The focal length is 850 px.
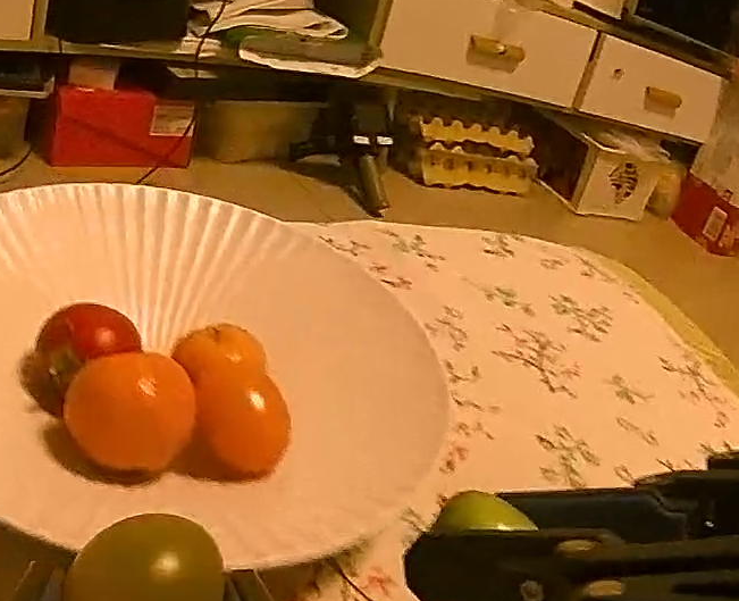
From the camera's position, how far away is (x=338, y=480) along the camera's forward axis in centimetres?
27.8

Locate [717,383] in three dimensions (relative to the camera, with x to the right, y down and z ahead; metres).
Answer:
(0.220, 0.045, 0.495)

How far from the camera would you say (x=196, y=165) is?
133.6 centimetres

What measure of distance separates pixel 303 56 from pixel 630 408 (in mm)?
968

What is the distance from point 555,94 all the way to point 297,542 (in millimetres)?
1486

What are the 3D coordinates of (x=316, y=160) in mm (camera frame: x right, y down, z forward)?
(-88, -244, 1478)

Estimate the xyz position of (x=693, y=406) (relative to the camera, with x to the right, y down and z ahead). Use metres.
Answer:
(0.187, 0.054, 0.456)

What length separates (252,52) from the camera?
4.007ft

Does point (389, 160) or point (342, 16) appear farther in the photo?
point (389, 160)

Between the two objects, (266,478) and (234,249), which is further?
(234,249)

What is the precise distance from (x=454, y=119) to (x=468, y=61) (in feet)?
0.466

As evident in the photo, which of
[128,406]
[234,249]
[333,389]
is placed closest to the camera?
[128,406]

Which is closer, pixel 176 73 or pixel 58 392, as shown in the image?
pixel 58 392

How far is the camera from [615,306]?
1.738ft

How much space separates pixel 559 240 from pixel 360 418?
1.345m

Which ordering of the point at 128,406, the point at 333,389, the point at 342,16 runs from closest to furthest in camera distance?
the point at 128,406
the point at 333,389
the point at 342,16

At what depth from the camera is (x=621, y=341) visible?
1.610 ft

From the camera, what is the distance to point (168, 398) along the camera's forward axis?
0.846ft

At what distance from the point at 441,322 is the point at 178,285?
0.144 m

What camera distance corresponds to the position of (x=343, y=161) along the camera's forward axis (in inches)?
59.73

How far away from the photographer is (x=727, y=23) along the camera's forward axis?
1677 mm

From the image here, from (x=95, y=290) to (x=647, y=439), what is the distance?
10.76 inches

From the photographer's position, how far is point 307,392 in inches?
12.90
